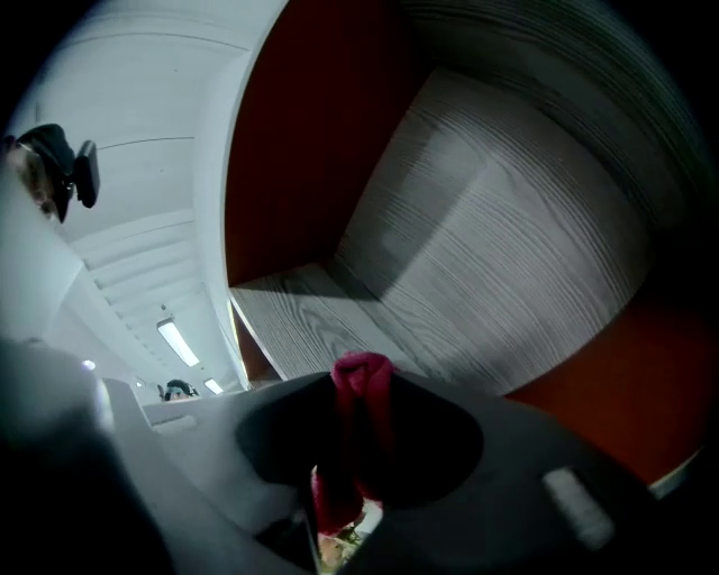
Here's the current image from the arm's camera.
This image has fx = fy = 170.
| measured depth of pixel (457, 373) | 16.9 cm |
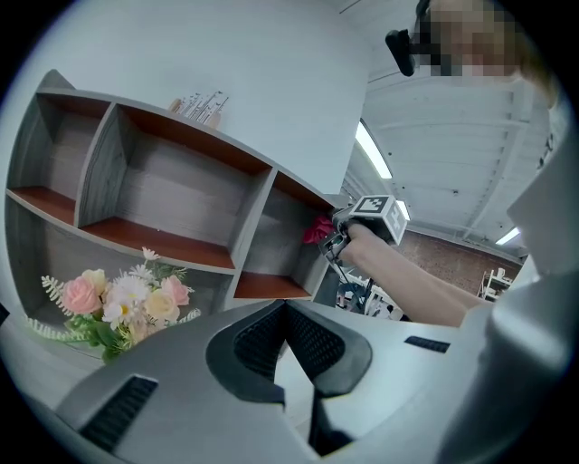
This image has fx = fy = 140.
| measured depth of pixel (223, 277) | 29.8 cm |
